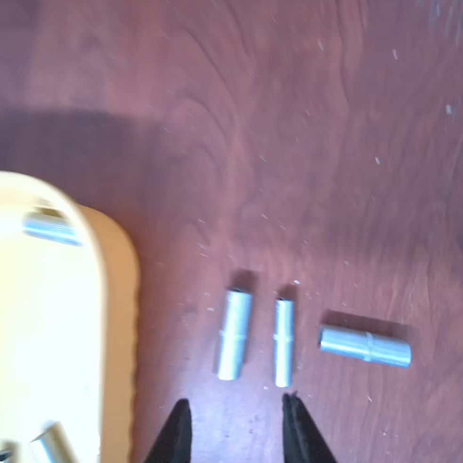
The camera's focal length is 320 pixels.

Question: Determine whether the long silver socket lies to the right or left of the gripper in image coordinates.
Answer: right

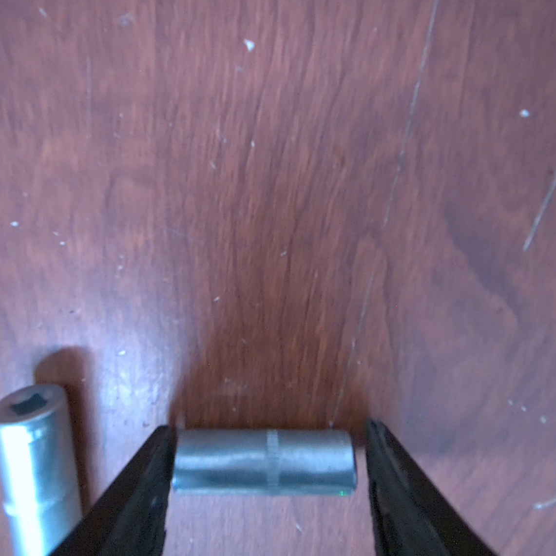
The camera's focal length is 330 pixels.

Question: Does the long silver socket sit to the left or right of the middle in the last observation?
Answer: left

